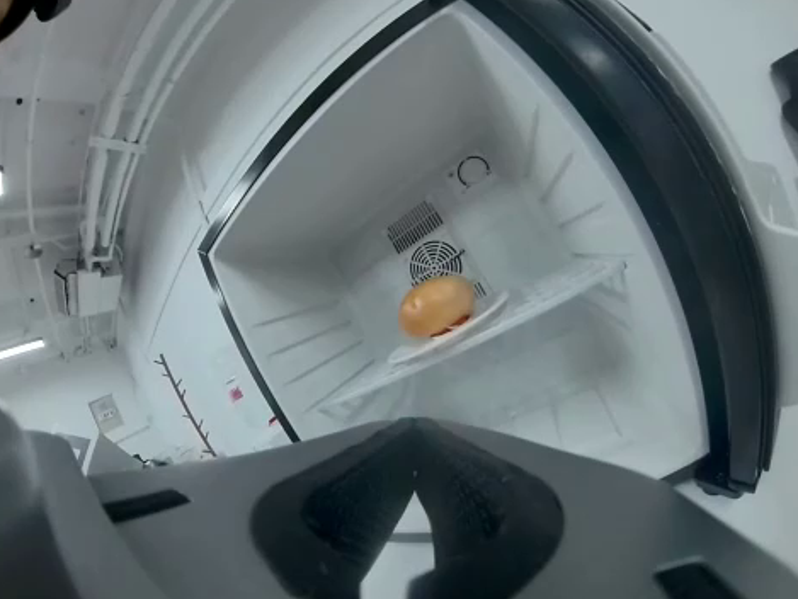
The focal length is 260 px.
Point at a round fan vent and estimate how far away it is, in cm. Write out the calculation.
Location: (434, 261)
Edge pixels: (411, 265), (462, 252)
Size in the image = √((462 − 411)² + (265 − 252)²) = 53 px
Physical size ≈ 8.0 cm
Depth = focal length × physical size / size in the image = 260 × 8.0 / 53 = 39.2 cm
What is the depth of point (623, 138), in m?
0.104
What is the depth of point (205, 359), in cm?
128.3
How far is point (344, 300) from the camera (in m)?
0.437
